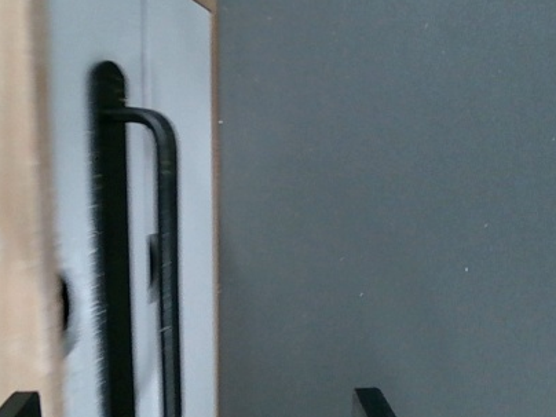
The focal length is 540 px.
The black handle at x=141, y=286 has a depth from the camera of 262 mm.
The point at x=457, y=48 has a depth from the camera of 354 mm.
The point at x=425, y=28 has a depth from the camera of 357 mm.
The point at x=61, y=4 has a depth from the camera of 206 mm.
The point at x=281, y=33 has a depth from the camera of 378 mm.
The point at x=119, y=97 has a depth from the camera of 247 mm.
